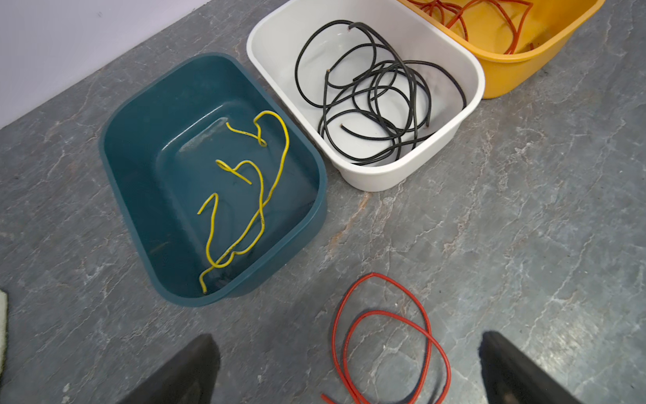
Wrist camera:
From where this photo was taken, how far away is the point at [286, 214]? A rough figure will do.

Its depth is about 29 cm.

From where this photo was taken, how far away is the point at [641, 44]? A rough figure will do.

Its depth is about 28 cm.

From where this photo was taken, how far away is the point at [213, 212]? A rough figure will do.

Its depth is about 29 cm.

From where this photo was taken, how far away is the point at [511, 304]? A rough figure will do.

Its depth is about 21 cm.

From where this photo was taken, how far away is the point at [549, 267]? A rough figure will do.

Its depth is about 22 cm.

From where this photo was taken, how far away is the point at [532, 338]? A rough figure will do.

Its depth is about 20 cm.

